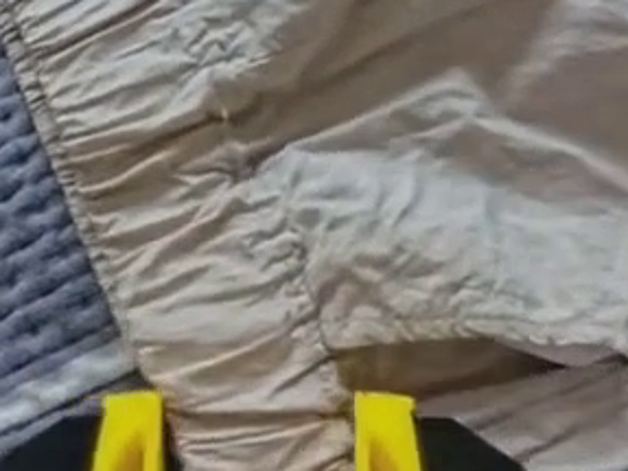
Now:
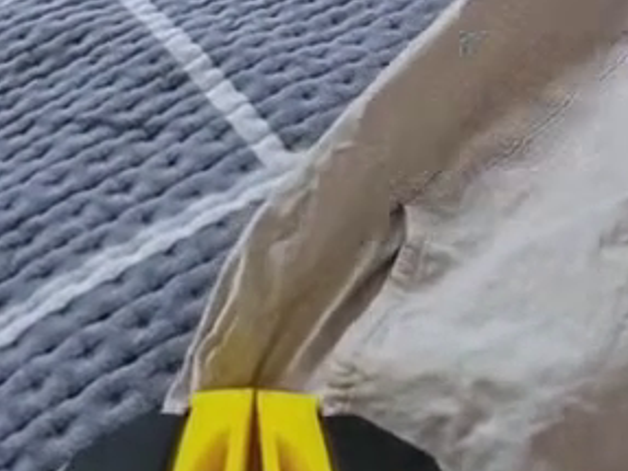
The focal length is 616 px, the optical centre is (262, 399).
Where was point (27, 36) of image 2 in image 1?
out of view
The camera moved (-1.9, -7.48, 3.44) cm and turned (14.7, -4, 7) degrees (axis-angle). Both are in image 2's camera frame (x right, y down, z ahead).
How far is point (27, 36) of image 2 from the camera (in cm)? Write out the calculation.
In image 1: out of view, so can't triangulate
Depth ≈ 21.5 cm
